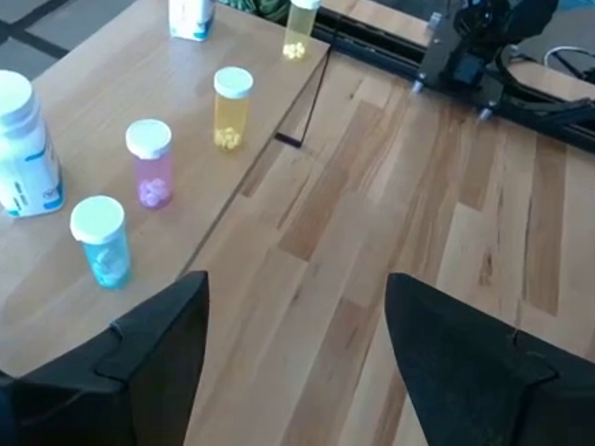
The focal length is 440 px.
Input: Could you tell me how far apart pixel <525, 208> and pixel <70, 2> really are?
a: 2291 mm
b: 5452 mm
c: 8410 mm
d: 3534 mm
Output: a
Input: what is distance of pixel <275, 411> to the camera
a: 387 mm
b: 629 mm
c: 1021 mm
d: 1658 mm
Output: a
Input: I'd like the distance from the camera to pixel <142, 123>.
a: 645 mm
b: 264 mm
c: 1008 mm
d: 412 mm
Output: b
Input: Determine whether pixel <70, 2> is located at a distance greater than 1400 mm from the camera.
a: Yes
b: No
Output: a
